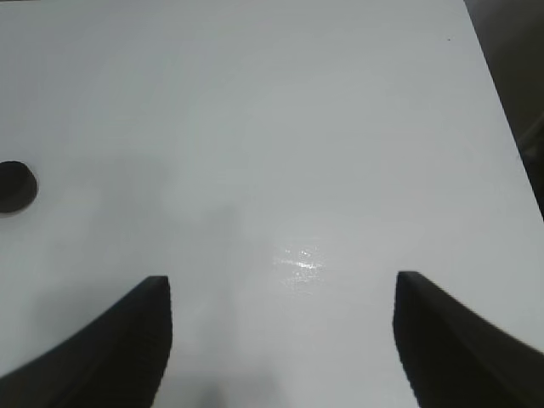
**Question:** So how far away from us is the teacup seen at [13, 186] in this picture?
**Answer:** 38.0 centimeters

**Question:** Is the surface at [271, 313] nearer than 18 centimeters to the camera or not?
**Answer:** No

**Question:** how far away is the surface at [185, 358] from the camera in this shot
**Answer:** 32.6 centimeters

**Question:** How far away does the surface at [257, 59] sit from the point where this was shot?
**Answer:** 52.5 centimeters

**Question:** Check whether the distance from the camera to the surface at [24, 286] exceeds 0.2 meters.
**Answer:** Yes

